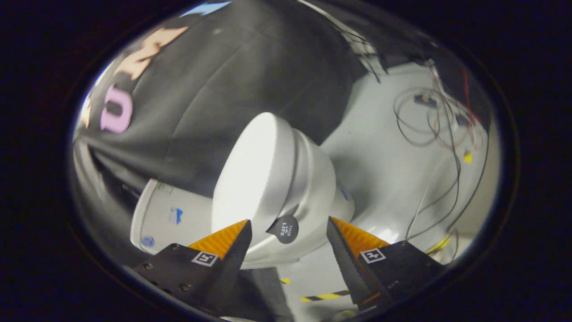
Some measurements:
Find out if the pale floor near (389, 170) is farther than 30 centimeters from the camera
yes

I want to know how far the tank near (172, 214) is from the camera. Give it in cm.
34.8

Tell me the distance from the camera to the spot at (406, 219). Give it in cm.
31.9

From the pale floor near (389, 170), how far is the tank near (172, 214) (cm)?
79.5

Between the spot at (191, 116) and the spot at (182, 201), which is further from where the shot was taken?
spot at (191, 116)

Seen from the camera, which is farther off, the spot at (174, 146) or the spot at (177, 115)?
spot at (174, 146)

